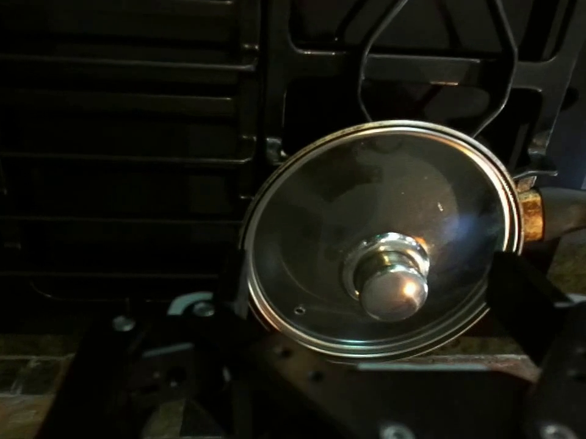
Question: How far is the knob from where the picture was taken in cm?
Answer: 27.8

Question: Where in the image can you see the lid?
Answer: (370, 208)

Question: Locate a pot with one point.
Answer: (534, 214)

